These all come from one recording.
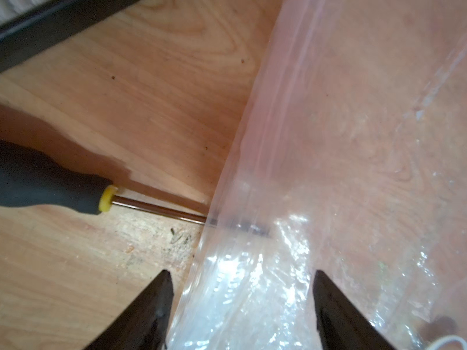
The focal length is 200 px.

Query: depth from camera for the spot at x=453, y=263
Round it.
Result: Somewhere near 17 centimetres.
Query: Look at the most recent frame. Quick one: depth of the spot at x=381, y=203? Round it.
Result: Approximately 14 centimetres.
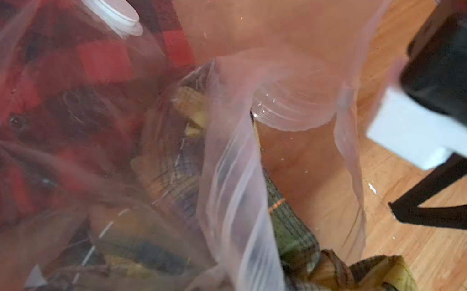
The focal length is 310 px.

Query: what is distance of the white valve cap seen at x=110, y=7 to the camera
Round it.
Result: 26 centimetres from the camera.
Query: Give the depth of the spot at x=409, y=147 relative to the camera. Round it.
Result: The depth is 10 centimetres.
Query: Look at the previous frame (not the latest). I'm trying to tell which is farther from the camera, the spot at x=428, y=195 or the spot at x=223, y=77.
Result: That's the spot at x=428, y=195.
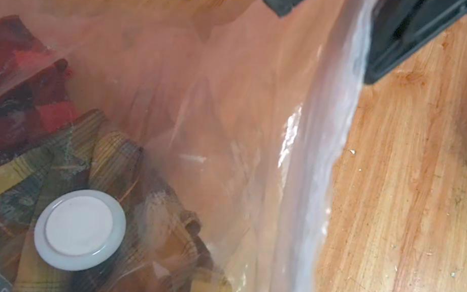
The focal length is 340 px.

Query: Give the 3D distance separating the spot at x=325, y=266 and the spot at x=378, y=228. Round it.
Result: Roughly 7 centimetres.
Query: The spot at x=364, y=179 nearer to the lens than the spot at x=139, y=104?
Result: Yep
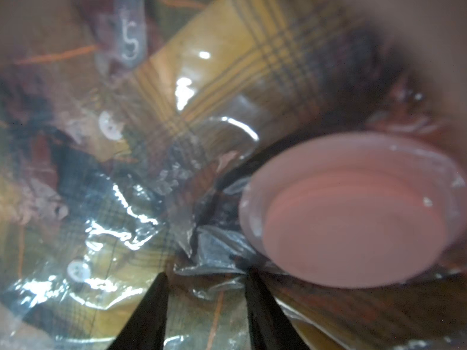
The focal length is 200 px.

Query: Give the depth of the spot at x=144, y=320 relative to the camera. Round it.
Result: Its depth is about 6 centimetres.
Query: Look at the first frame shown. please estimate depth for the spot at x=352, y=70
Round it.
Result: Close to 12 centimetres.
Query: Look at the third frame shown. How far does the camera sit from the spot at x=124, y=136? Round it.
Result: 37 centimetres from the camera.
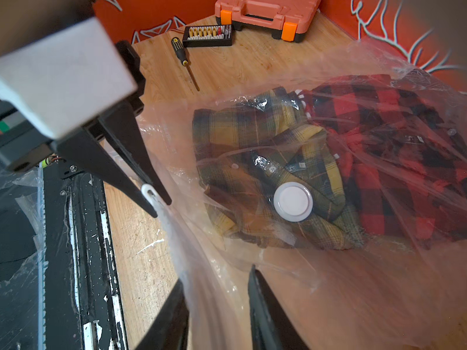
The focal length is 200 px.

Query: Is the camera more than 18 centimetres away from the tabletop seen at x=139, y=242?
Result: Yep
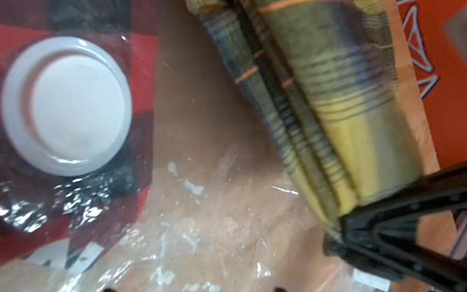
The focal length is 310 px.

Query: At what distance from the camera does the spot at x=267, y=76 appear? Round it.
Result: 16 centimetres from the camera.
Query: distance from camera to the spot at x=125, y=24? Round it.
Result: Somewhere near 13 centimetres.
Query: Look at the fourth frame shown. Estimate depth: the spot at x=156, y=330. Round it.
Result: 7 centimetres from the camera.
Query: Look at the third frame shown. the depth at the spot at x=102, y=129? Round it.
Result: Looks like 37 centimetres.
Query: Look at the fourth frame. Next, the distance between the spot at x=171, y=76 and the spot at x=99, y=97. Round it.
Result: Approximately 3 centimetres.
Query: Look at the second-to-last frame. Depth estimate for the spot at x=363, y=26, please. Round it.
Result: Around 54 centimetres.
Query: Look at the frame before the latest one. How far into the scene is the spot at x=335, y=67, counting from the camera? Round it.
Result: It's roughly 51 centimetres from the lens.
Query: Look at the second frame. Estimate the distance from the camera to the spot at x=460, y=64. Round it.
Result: The depth is 8 centimetres.
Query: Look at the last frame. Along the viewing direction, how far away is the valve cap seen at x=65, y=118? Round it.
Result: Roughly 11 centimetres from the viewpoint.
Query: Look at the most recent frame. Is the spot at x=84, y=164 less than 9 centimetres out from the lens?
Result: Nope
